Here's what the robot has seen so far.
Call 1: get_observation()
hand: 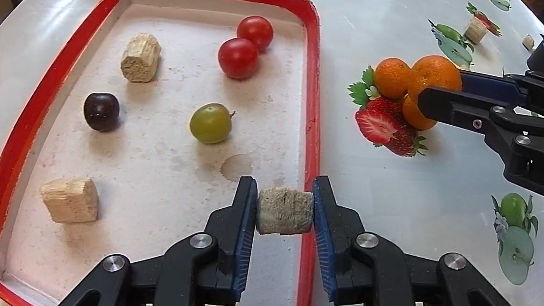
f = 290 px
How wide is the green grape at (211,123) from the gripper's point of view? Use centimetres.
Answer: 2.7
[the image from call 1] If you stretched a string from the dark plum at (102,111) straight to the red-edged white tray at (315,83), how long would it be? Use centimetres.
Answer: 15.1
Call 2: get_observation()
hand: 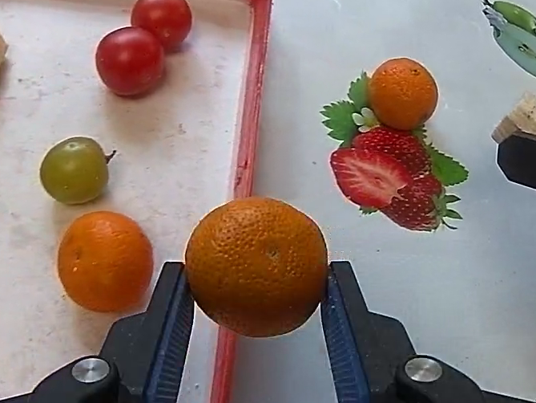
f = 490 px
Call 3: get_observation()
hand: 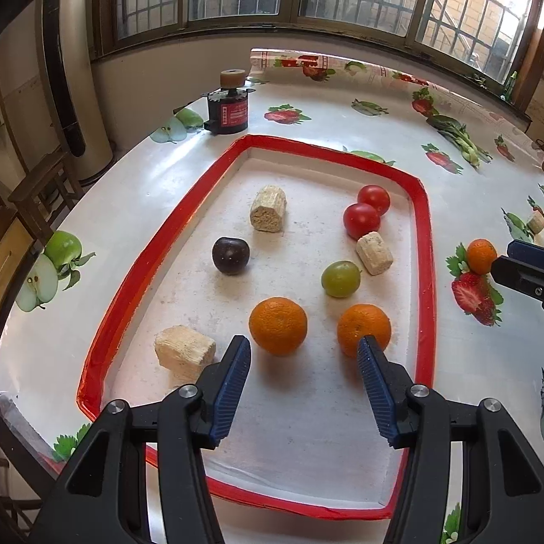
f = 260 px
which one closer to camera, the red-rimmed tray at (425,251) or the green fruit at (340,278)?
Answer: green fruit
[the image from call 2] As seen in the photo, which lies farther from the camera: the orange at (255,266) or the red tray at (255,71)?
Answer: red tray
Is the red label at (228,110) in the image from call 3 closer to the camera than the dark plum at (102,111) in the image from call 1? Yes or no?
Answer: no
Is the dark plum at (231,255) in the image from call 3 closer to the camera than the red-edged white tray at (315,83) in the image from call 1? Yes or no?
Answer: yes
